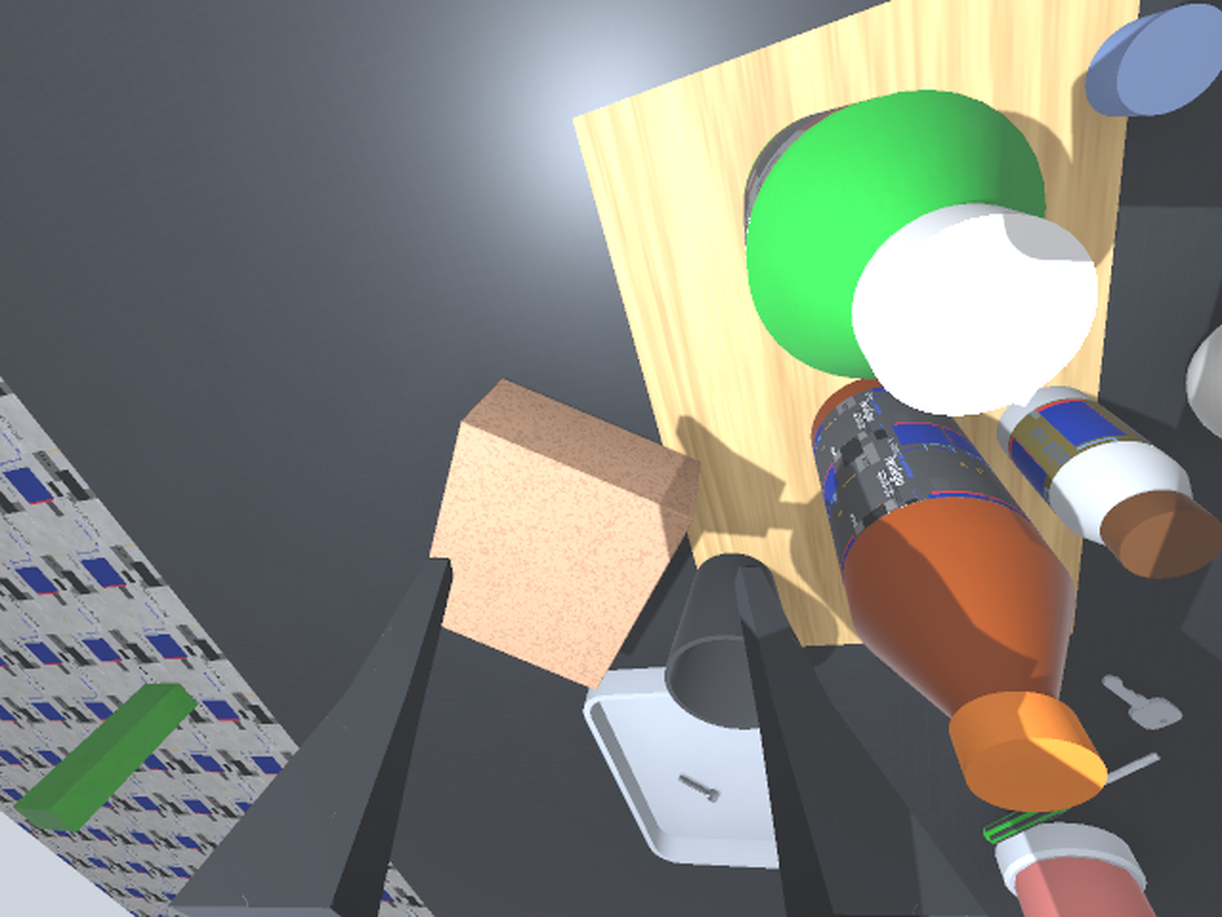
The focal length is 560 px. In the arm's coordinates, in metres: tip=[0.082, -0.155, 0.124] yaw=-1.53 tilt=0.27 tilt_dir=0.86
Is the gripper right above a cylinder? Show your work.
Cylinder: pixel (1156, 62)
Spot straight below the gripper: (668, 347)
Gap right in the picture ≈ 0.158 m
Gap up in the picture ≈ 0.125 m
Picture right, in the arm's axes = (cos(yaw), sin(yaw)) = (cos(-1.53), sin(-1.53)) = (0.041, -0.999)
Picture up, in the arm's axes = (-sin(yaw), cos(yaw)) = (0.999, 0.041)
Move = gap right * picture right + gap up * picture up = 0.158 * (0.041, -0.999) + 0.125 * (0.999, 0.041) = (0.131, -0.153) m
New position = tip + move = (0.082, -0.155) + (0.131, -0.153) = (0.213, -0.308) m
Length of the move = sqrt(0.131^2 + (-0.153)^2) = 0.201 m
Lined up (within 0.02 m)? 0.201 >= 0.02, so no
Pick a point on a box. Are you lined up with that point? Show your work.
Box: pixel (556, 530)
Spot straight below the gripper: (668, 347)
Gap right in the picture ≈ -0.047 m
Gap up in the picture ≈ -0.085 m
Picture right, in the arm's axes = (cos(yaw), sin(yaw)) = (cos(-1.53), sin(-1.53)) = (0.041, -0.999)
Picture up, in the arm's axes = (-sin(yaw), cos(yaw)) = (0.999, 0.041)
Move = gap right * picture right + gap up * picture up = -0.047 * (0.041, -0.999) + (-0.085) * (0.999, 0.041) = (-0.087, 0.043) m
New position = tip + move = (0.082, -0.155) + (-0.087, 0.043) = (-0.005, -0.112) m
Length of the move = sqrt((-0.087)^2 + 0.043^2) = 0.097 m
Lined up (within 0.02 m)? 0.097 >= 0.02, so no
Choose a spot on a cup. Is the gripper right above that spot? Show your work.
Cup: pixel (715, 665)
Spot straight below the gripper: (668, 347)
Gap right in the picture ≈ 0.049 m
Gap up in the picture ≈ -0.183 m
Picture right, in the arm's axes = (cos(yaw), sin(yaw)) = (cos(-1.53), sin(-1.53)) = (0.041, -0.999)
Picture up, in the arm's axes = (-sin(yaw), cos(yaw)) = (0.999, 0.041)
Move = gap right * picture right + gap up * picture up = 0.049 * (0.041, -0.999) + (-0.183) * (0.999, 0.041) = (-0.181, -0.056) m
New position = tip + move = (0.082, -0.155) + (-0.181, -0.056) = (-0.099, -0.211) m
Length of the move = sqrt((-0.181)^2 + (-0.056)^2) = 0.189 m
Lined up (within 0.02 m)? 0.189 >= 0.02, so no
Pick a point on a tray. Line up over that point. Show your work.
Tray: pixel (694, 753)
Spot straight below the gripper: (668, 347)
Gap right in the picture ≈ 0.050 m
Gap up in the picture ≈ -0.340 m
Picture right, in the arm's axes = (cos(yaw), sin(yaw)) = (cos(-1.53), sin(-1.53)) = (0.041, -0.999)
Picture up, in the arm's axes = (-sin(yaw), cos(yaw)) = (0.999, 0.041)
Move = gap right * picture right + gap up * picture up = 0.050 * (0.041, -0.999) + (-0.340) * (0.999, 0.041) = (-0.338, -0.064) m
New position = tip + move = (0.082, -0.155) + (-0.338, -0.064) = (-0.256, -0.219) m
Length of the move = sqrt((-0.338)^2 + (-0.064)^2) = 0.344 m
Lined up before the move (within 0.02 m)? 0.344 >= 0.02, so no
